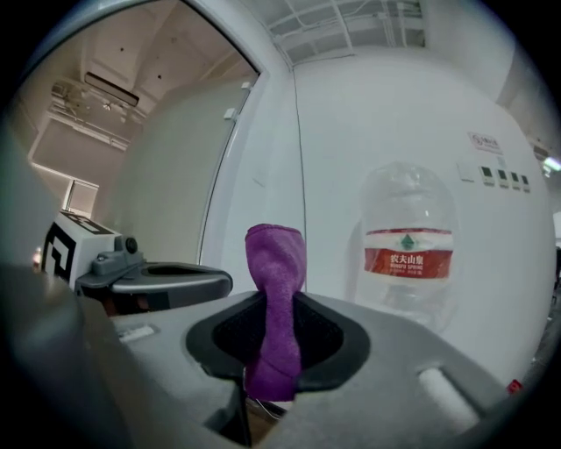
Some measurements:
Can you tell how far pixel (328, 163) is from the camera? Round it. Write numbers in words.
fifty-nine centimetres

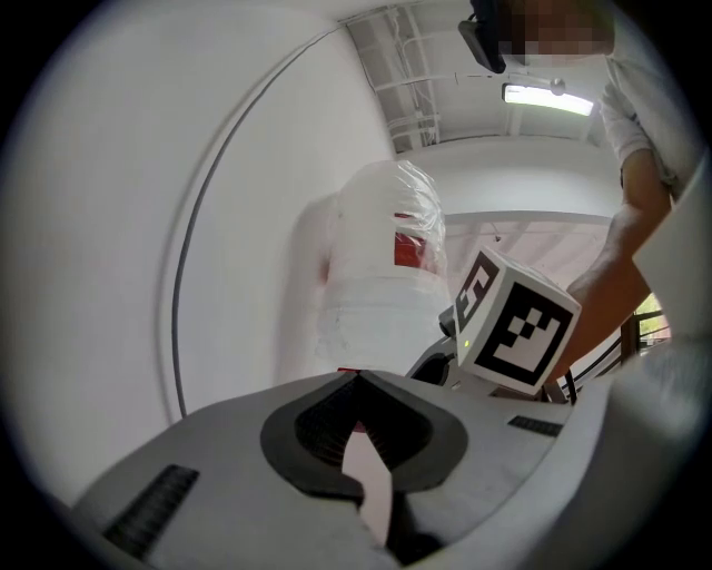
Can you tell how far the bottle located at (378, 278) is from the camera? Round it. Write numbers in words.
twenty-six centimetres

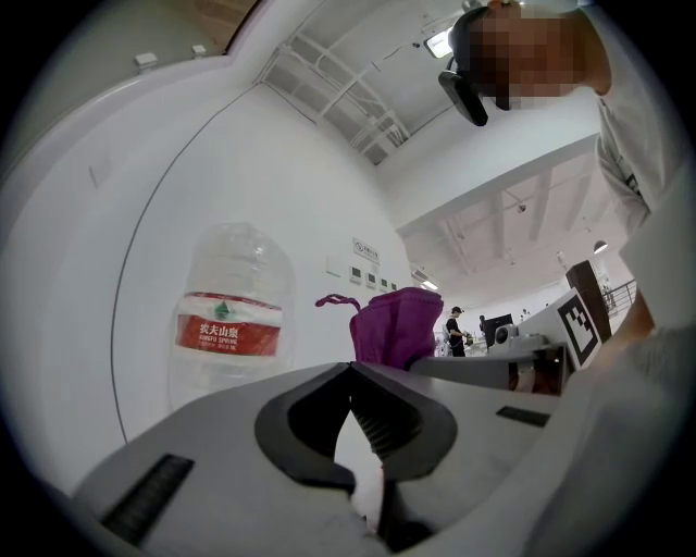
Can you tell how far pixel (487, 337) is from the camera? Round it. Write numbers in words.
one hundred seventy-seven centimetres

